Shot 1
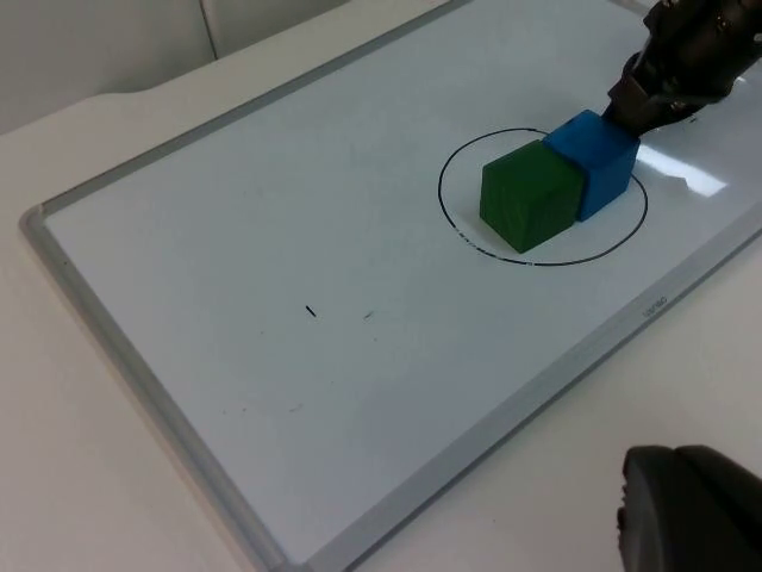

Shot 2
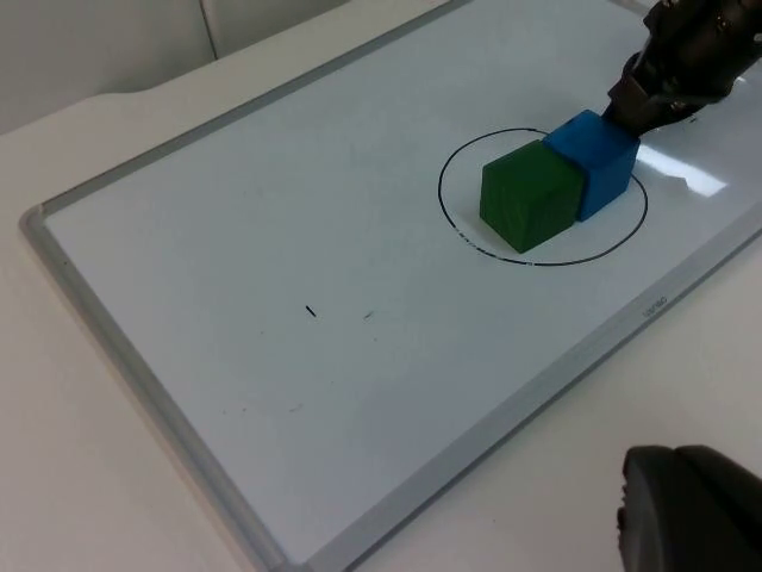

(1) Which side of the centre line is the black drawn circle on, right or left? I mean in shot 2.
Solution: Right
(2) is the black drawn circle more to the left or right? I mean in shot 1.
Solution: Right
